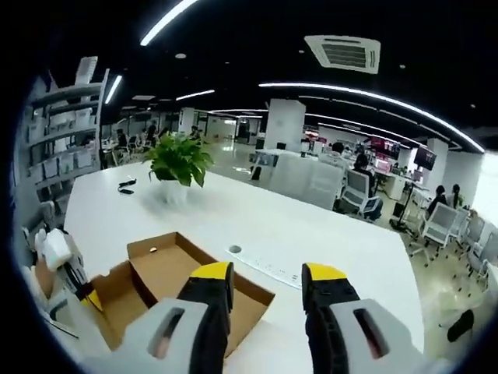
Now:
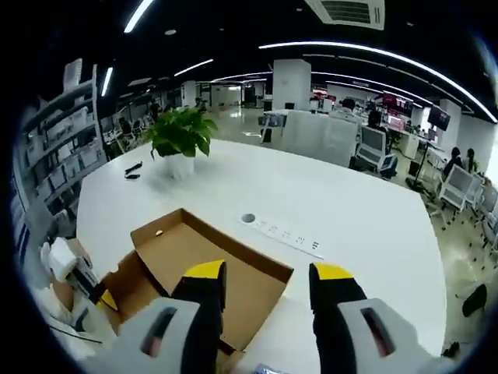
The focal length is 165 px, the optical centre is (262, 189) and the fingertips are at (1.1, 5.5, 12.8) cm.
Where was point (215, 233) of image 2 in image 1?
[206, 257]
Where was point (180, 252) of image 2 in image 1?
[173, 270]
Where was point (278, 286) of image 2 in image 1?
[260, 308]
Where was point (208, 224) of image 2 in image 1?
[200, 249]
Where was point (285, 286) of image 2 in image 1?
[266, 309]
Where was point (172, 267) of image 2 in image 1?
[164, 281]
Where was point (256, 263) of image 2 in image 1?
[241, 287]
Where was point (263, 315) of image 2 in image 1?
[246, 330]
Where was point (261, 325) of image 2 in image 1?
[241, 341]
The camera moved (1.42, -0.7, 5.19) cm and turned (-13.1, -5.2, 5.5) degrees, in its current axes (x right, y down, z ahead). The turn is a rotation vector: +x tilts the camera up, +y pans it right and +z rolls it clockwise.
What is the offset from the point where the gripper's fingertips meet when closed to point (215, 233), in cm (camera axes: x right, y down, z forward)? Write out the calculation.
Match in image 1: (206, 257)
Lens distortion: too large to triangulate
Estimated depth ≈ 32.1 cm
Right of the camera ≈ -9.6 cm
Down from the camera ≈ 9.0 cm
From the fingertips = (right, down, depth) - fingertips = (-9.6, 9.0, 32.1) - (1.1, 5.5, 12.8) = (-10.7, 3.5, 19.3) cm
Between the fingers? no
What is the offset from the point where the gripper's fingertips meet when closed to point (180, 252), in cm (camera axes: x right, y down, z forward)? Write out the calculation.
Match in image 1: (173, 270)
Lens distortion: too large to triangulate
Estimated depth ≈ 29.0 cm
Right of the camera ≈ -16.8 cm
Down from the camera ≈ 13.0 cm
From the fingertips = (right, down, depth) - fingertips = (-16.8, 13.0, 29.0) - (1.1, 5.5, 12.8) = (-17.9, 7.5, 16.2) cm
Between the fingers? no
